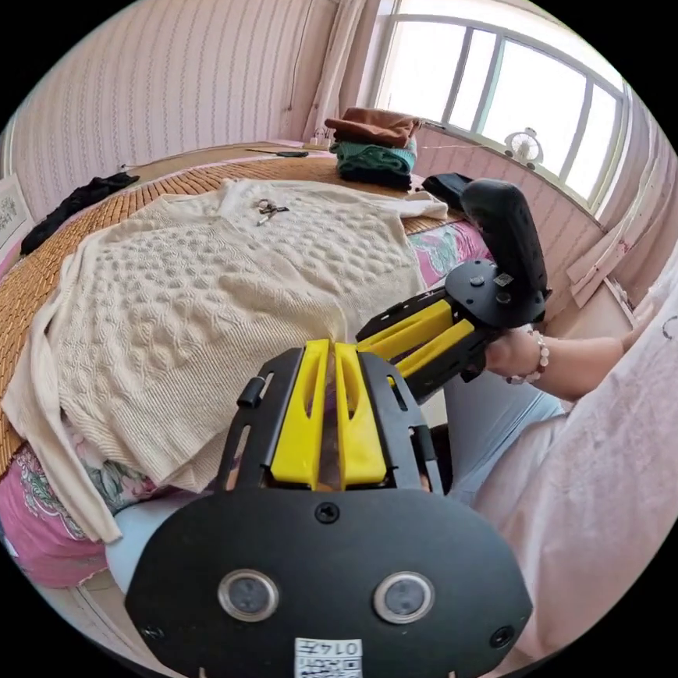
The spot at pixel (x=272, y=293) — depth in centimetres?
about 23.3 centimeters
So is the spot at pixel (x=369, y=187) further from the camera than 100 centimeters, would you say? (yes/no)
no
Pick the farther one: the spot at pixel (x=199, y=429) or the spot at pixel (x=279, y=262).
the spot at pixel (x=279, y=262)
